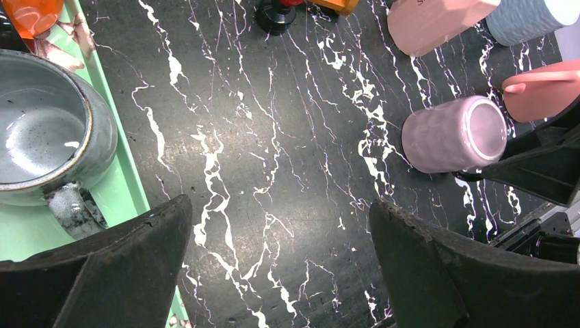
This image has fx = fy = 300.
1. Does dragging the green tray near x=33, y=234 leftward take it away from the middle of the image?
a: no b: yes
b
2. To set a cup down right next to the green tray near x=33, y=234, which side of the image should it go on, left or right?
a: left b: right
a
